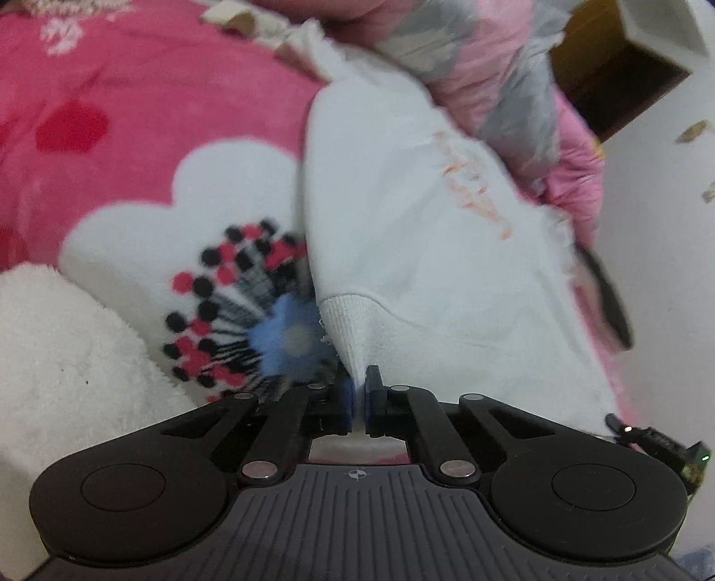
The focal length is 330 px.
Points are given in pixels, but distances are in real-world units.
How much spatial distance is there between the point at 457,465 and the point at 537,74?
791 mm

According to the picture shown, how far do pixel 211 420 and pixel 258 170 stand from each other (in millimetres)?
156

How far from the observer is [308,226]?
0.19 metres

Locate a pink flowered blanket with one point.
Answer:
(148, 133)

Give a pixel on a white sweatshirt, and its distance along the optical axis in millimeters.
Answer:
[415,233], 258 millimeters

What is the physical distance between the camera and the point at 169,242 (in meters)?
0.14

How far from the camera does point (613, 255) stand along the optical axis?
140.0cm

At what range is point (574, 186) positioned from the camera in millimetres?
805

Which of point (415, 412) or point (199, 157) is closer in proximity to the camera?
point (415, 412)

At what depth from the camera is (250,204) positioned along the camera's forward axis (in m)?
0.17

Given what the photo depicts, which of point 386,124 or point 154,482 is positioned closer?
point 154,482

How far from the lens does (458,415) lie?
9.1 cm

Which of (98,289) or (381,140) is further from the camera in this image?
(381,140)

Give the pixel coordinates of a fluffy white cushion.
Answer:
(67, 357)

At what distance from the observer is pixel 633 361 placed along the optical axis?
106.6cm

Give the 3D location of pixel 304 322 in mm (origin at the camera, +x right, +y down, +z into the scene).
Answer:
(-28, 14, 171)

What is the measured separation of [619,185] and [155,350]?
7.260ft

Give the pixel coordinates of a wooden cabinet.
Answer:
(612, 75)

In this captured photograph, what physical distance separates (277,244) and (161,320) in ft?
0.24

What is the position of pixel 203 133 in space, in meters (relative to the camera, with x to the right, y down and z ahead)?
(-0.095, -0.099, 0.172)

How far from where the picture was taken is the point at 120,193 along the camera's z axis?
0.408 feet
